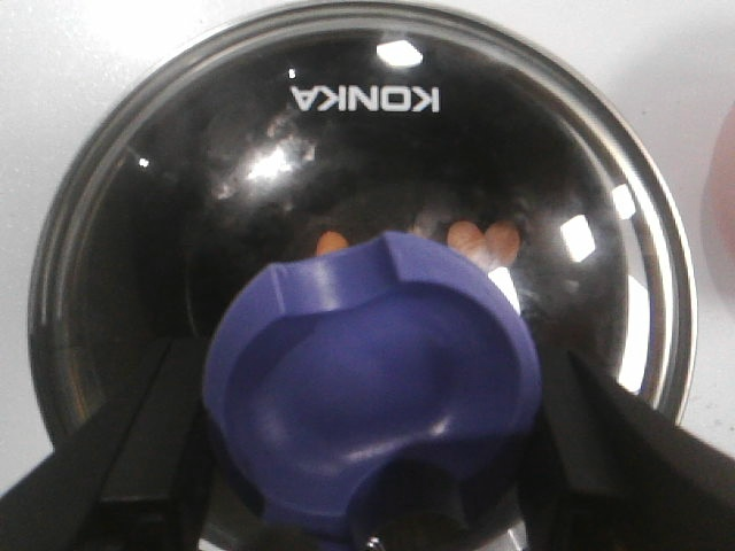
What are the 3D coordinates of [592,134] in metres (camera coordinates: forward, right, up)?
(0.178, 0.070, 0.036)

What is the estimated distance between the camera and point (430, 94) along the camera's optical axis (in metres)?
0.181

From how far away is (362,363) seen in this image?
8.6 cm

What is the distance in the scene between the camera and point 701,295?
27.5cm

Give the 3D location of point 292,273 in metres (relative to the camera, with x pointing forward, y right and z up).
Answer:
(0.083, -0.011, -0.004)

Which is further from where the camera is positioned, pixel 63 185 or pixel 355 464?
pixel 63 185

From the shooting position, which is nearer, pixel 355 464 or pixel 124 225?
pixel 355 464

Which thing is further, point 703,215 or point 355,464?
point 703,215

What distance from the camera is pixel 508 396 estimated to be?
0.085m

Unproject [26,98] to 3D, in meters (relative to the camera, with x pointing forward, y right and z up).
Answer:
(0.261, -0.157, 0.070)

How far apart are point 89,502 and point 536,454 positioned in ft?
0.207

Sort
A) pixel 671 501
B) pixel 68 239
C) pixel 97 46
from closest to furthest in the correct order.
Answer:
pixel 671 501 < pixel 68 239 < pixel 97 46

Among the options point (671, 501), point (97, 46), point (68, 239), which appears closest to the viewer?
point (671, 501)

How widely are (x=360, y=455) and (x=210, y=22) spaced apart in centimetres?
23.5

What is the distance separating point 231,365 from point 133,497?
20mm

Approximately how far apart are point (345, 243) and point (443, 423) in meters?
0.113

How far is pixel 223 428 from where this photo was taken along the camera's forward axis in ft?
0.274

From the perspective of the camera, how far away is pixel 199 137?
181 millimetres

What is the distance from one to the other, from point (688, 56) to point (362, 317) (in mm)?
264

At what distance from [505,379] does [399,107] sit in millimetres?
118

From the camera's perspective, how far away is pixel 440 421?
8.7cm

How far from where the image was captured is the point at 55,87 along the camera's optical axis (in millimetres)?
262

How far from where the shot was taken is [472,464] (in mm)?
86
